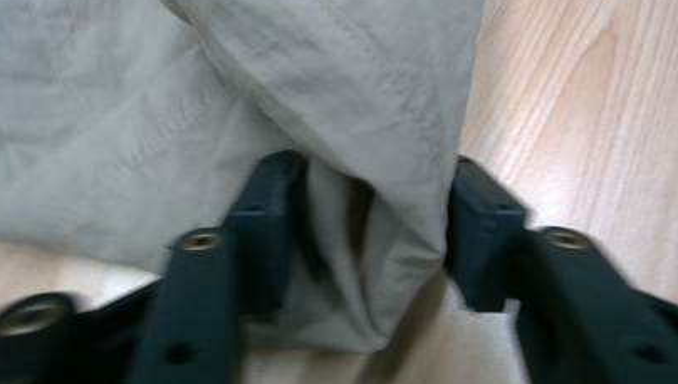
Say the depth of point (638, 76). Measure in centimeters. 12.7
How long would a straight line from point (98, 19) to point (608, 217) be in centimeters? 19.1
checking depth order, point (336, 342) or point (20, 192) nearer the camera? point (336, 342)
